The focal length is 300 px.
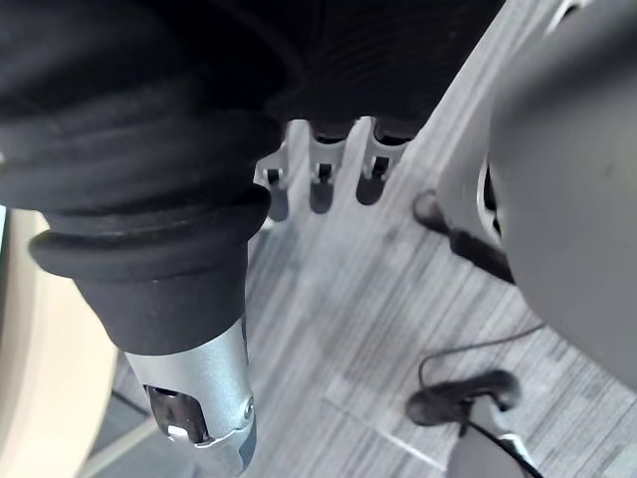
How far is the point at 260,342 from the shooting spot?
2.177 feet

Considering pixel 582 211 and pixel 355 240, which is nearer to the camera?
pixel 582 211

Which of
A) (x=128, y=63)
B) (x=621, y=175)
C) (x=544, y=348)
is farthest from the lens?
(x=544, y=348)

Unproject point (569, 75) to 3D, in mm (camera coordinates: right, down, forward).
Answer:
(91, -62, 104)

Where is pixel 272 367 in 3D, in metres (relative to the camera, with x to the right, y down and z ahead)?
(-0.084, 0.256, 0.660)

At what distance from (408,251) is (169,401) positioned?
0.56m

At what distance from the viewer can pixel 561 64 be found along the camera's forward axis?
0.349 ft

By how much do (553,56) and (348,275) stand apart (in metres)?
0.52

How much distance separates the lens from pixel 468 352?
0.57 metres

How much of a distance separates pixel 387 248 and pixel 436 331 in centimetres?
18.4

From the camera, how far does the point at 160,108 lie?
4.0 centimetres

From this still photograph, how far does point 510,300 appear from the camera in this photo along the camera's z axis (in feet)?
1.81

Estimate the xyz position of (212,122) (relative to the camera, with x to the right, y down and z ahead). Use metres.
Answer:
(-0.015, -0.019, 0.045)

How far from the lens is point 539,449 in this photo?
55.6 centimetres

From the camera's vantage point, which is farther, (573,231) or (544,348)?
(544,348)

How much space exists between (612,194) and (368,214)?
51.0cm

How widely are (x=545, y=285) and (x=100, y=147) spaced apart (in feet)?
0.53

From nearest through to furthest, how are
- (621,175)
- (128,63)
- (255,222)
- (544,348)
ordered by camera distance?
(128,63), (255,222), (621,175), (544,348)

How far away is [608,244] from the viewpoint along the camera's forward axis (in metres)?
0.10

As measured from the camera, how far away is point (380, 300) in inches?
23.69

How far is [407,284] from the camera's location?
1.933 ft

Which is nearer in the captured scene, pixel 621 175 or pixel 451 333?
pixel 621 175

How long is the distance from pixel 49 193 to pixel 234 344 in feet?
0.17
